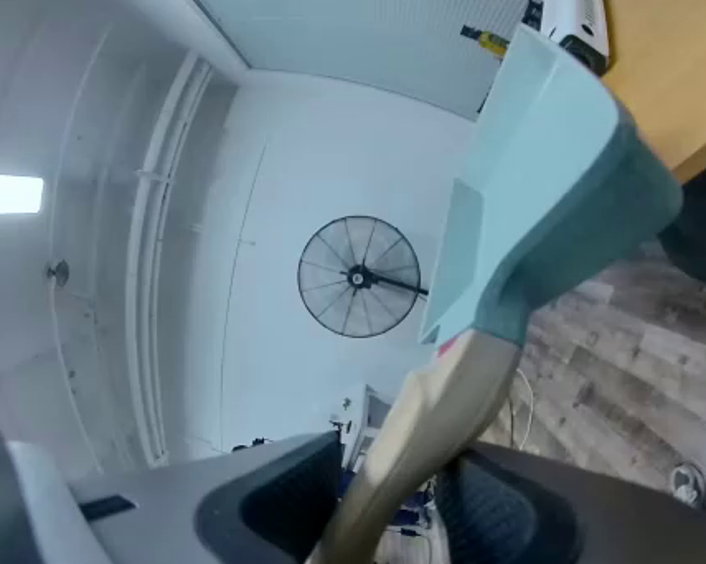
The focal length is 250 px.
estimated depth of the spot at (165,202) (feet)	6.2
camera distance difference the spot at (409,523) vs the spot at (515,427) (feet)	1.2
depth reading for the spot at (248,338) (feet)	7.4
closest to lens, the spot at (358,394) or the spot at (578,329)	spot at (578,329)
the spot at (515,427)–the spot at (165,202) distance (feet)	9.8
